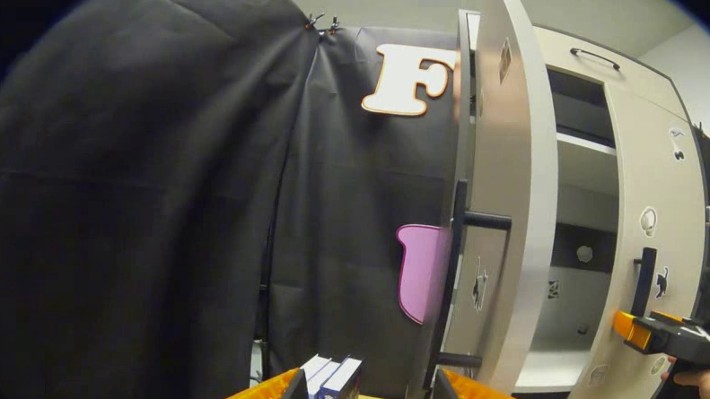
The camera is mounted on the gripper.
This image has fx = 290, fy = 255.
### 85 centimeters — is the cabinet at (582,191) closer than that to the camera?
Yes.

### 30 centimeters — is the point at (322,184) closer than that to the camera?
No.

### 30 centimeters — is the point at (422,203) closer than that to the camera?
No.

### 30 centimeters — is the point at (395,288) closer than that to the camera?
No.

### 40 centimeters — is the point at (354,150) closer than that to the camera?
No.

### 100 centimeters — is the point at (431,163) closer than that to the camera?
Yes.

